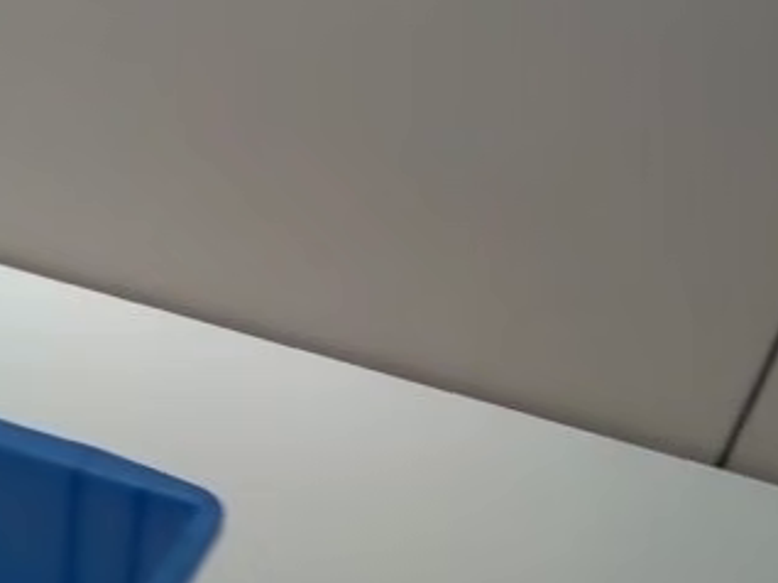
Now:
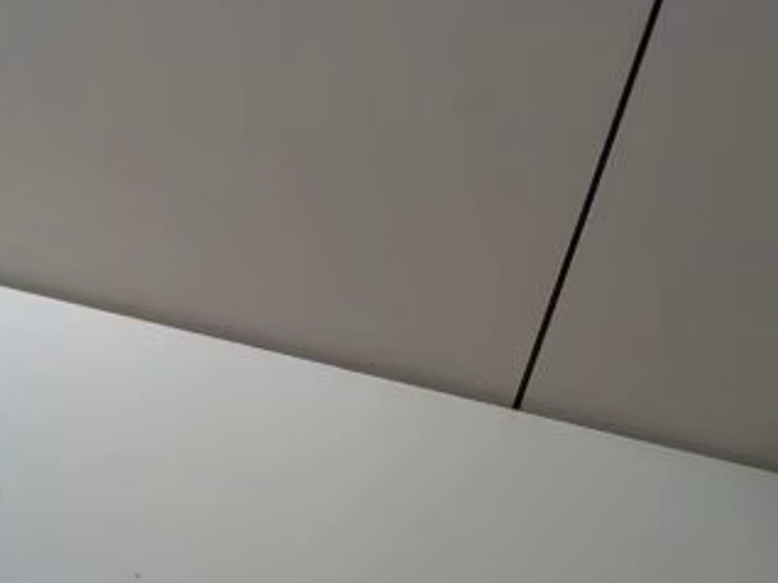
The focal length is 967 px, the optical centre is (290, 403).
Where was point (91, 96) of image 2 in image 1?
[298, 134]
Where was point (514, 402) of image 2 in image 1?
[720, 460]
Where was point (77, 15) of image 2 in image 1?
[289, 53]
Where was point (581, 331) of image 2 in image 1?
out of view
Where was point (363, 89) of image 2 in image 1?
[585, 130]
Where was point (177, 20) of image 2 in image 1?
[392, 58]
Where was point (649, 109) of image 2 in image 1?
out of view
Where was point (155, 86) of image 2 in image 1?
[364, 125]
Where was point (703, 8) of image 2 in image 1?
out of view
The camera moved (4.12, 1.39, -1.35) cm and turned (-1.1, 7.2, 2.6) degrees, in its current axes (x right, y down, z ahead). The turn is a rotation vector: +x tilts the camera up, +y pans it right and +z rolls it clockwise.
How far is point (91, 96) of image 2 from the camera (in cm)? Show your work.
Same point in image 1: (298, 134)
Lens distortion: small
Without the rotation = (298, 134) rotated by (1.1, -7.2, -2.6) degrees = (163, 114)
Parallax in x = 163 - 91 = 72 px
Pixels from centre = 163 - 290 = -127 px
Depth = (focal length * move right - pixels from centre * move ahead) / parallax = (967 * 4.12 - (-127) * (-1.35)) / 72 = (3984.04 - 171.45) / 72 = 3812.59 / 72 = 53.0 cm
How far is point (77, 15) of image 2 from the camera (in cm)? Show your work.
Same point in image 1: (289, 53)
Lens distortion: small
Without the rotation = (289, 53) rotated by (1.1, -7.2, -2.6) degrees = (150, 32)
Parallax in x = 150 - 77 = 73 px
Pixels from centre = 150 - 290 = -140 px
Depth = (focal length * move right - pixels from centre * move ahead) / parallax = (967 * 4.12 - (-140) * (-1.35)) / 73 = (3984.04 - 189) / 73 = 3795.04 / 73 = 52.0 cm
